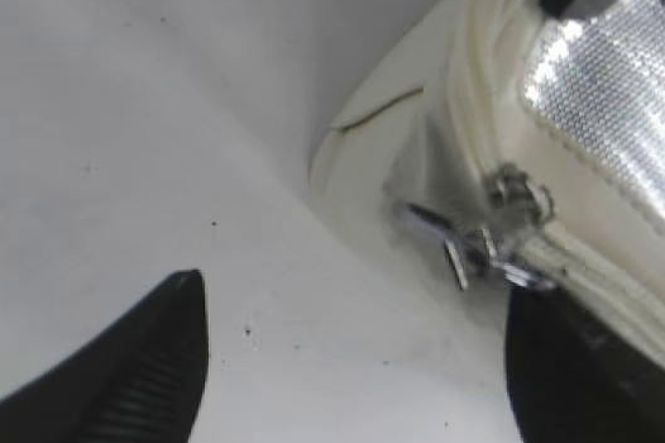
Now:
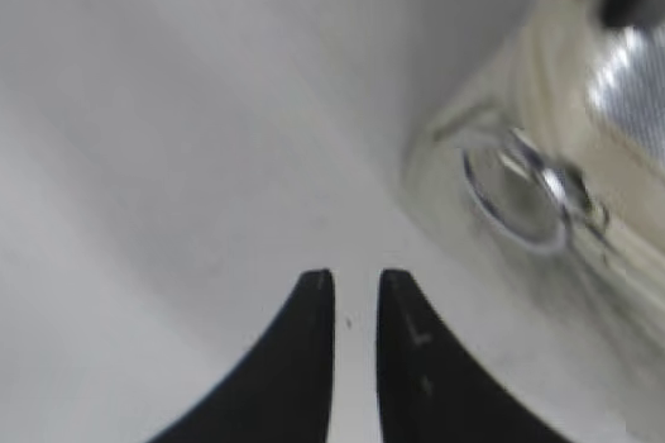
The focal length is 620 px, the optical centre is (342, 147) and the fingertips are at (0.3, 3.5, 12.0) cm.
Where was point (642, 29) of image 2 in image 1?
[583, 18]
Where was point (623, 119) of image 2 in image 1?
[562, 113]
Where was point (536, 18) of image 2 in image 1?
[471, 2]
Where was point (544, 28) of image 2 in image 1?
[479, 14]
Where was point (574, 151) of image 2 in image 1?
[513, 153]
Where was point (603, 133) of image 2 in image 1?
[541, 130]
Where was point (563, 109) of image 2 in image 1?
[500, 106]
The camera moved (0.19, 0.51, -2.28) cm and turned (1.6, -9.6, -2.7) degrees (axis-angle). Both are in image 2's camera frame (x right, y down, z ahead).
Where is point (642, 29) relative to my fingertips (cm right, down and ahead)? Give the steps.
In image 1: (583, 18)
Lens distortion: small
With the camera's turn undone = (583, 18) rotated by (-1.6, 9.6, 2.7) degrees = (717, 41)
Disparity in x = 717 − 642 = 75 px
Pixels from centre = 717 − 342 = 375 px
Depth = (focal length × move right − pixels from centre × move ahead) / disparity = (620 × 0.19 − 375 × (-2.28)) / 75 = (117.8 − (-855)) / 75 = 972.8 / 75 = 13.0 cm
Right of the camera = (x − centre x) × depth / focal length = (642 − 342) × 13.0 / 620 = 6.3 cm
Down from the camera = (y − centre y) × depth / focal length = (29 − 147) × 13.0 / 620 = -2.5 cm
Offset = (right, down, depth) − fingertips = (6.3, -2.5, 13.0) − (0.3, 3.5, 12.0) = (6.0, -6.0, 1.0) cm
Between the fingers? no
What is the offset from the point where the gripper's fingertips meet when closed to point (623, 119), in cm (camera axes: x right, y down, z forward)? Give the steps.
In image 1: (562, 113)
Lens distortion: small
With the camera's turn undone = (562, 113) rotated by (-1.6, 9.6, 2.7) degrees = (688, 142)
Disparity in x = 688 − 623 = 65 px
Pixels from centre = 688 − 342 = 346 px
Depth = (focal length × move right − pixels from centre × move ahead) / disparity = (620 × 0.19 − 346 × (-2.28)) / 65 = (117.8 − (-788.88)) / 65 = 906.68 / 65 = 13.9 cm
Right of the camera = (x − centre x) × depth / focal length = (623 − 342) × 13.9 / 620 = 6.3 cm
Down from the camera = (y − centre y) × depth / focal length = (119 − 147) × 13.9 / 620 = -0.6 cm
Offset = (right, down, depth) − fingertips = (6.3, -0.6, 13.9) − (0.3, 3.5, 12.0) = (6.0, -4.1, 1.9) cm
Between the fingers? no
